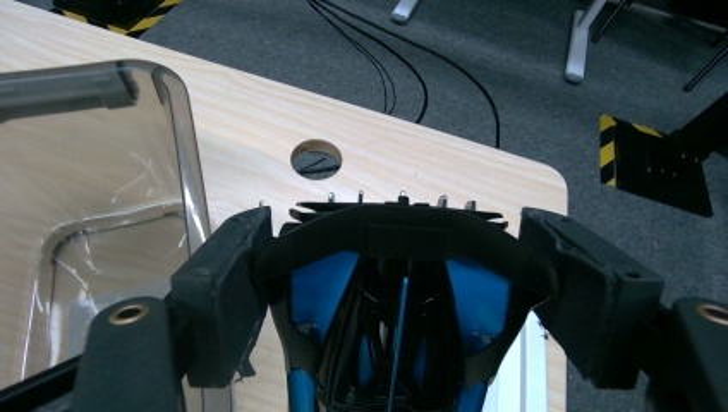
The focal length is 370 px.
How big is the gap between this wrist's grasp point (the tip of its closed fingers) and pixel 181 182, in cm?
12.5

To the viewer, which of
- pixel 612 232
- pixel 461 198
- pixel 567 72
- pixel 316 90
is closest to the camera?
pixel 461 198

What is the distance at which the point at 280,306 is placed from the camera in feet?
0.272

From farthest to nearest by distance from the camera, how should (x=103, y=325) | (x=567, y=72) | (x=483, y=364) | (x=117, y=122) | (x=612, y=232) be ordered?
(x=567, y=72) → (x=612, y=232) → (x=117, y=122) → (x=483, y=364) → (x=103, y=325)

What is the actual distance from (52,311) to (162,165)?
0.129m

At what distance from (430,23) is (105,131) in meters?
1.516

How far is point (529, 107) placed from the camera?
1.327 m

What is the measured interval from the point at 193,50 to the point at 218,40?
0.101 meters

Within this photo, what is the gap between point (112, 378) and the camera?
4.8cm

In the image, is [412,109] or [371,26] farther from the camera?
[371,26]

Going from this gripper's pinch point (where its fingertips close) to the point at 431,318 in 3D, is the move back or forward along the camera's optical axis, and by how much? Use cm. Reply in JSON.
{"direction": "back", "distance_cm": 2.7}

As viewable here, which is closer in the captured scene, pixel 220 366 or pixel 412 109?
pixel 220 366

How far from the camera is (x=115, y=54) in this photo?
1.333ft

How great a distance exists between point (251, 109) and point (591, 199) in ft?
3.665

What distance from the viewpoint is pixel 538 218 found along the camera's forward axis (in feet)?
0.293

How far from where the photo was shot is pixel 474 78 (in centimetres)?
138.1

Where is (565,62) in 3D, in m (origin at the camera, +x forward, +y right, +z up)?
(1.463, 0.799, 0.565)

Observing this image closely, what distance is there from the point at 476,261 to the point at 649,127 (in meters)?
1.651

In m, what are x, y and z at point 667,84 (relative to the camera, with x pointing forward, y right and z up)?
(1.485, 1.218, 0.485)

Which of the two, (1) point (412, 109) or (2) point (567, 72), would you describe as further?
(2) point (567, 72)

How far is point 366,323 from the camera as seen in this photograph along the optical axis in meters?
0.086

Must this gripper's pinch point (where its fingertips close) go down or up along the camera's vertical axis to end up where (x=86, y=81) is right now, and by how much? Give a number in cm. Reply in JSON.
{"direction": "up", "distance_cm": 8.1}

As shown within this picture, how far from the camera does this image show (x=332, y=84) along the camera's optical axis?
1.290 metres

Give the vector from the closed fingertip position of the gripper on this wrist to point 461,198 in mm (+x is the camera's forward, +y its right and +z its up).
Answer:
(244, 84, 14)

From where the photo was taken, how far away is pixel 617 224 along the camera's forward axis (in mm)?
1105

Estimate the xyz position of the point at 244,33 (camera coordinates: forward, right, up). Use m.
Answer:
(1.379, -0.440, 0.640)

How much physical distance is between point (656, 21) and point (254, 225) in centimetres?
231.9
